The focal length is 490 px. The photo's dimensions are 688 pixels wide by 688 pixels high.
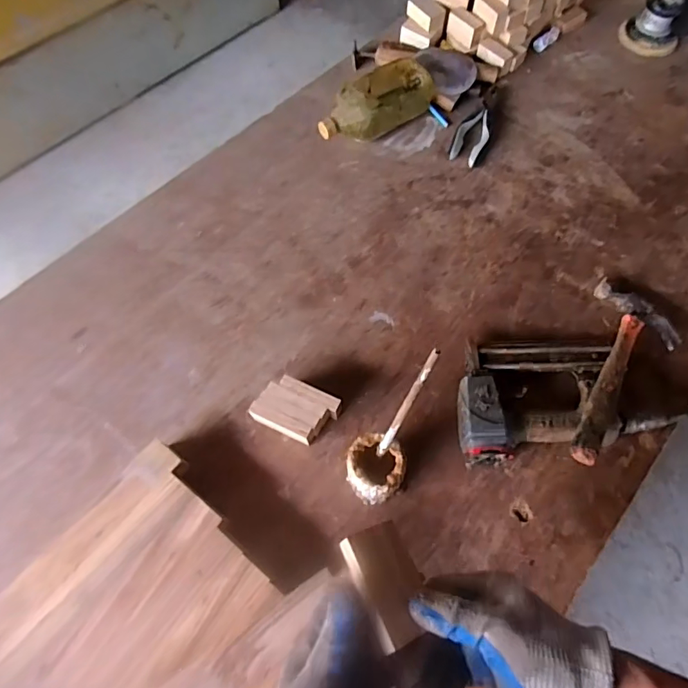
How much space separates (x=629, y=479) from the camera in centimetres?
59.9

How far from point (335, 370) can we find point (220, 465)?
19.2 centimetres

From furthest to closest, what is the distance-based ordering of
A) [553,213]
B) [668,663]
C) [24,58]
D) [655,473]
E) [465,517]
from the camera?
1. [24,58]
2. [655,473]
3. [668,663]
4. [553,213]
5. [465,517]

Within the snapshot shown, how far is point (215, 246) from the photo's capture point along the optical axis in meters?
0.761

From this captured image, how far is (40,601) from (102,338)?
316 mm

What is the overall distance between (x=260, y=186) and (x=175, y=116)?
113.2 cm

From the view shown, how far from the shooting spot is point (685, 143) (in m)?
0.813

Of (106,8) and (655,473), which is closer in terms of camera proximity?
(655,473)

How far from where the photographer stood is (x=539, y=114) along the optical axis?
33.27 inches

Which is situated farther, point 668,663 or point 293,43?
point 293,43

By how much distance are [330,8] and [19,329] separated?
1803mm

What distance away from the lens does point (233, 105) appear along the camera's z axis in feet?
5.744

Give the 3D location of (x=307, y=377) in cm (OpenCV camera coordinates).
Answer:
(-4.9, 4.6, 68.0)

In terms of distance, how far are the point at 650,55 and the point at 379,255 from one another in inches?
28.07

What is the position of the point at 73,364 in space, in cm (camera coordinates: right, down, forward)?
(-35.8, 2.6, 68.6)

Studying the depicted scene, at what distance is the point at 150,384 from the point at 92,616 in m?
0.266

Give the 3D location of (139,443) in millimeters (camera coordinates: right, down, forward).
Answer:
(-255, 125, 646)

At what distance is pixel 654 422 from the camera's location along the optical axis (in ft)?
1.941

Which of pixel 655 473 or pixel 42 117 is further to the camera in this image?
pixel 42 117

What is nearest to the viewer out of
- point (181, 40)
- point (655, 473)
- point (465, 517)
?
point (465, 517)

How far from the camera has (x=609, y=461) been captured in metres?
0.609

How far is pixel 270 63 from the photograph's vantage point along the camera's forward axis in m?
1.801

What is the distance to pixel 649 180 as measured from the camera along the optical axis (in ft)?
2.579
